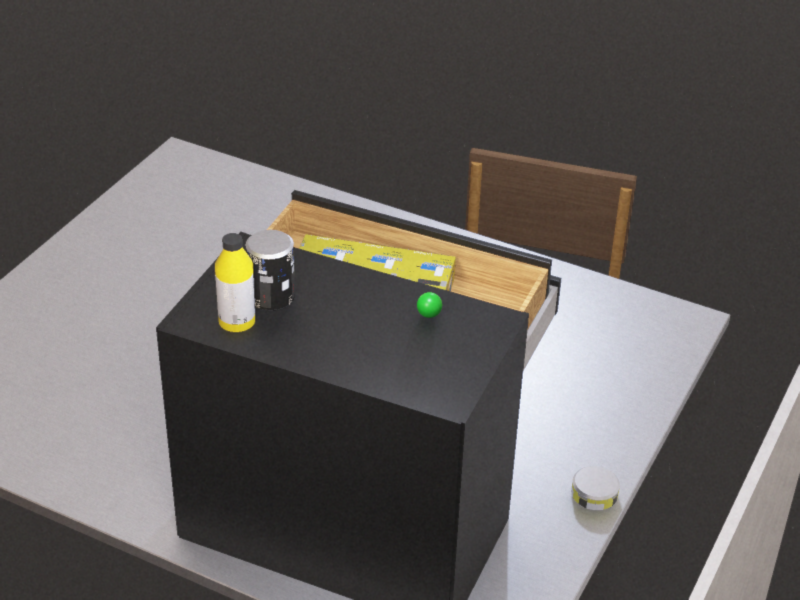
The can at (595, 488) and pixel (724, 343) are 1.96 m apart.
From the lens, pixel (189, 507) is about 2.56 m away.
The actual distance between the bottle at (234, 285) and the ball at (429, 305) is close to 0.31 m.
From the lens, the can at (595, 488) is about 2.69 m away.
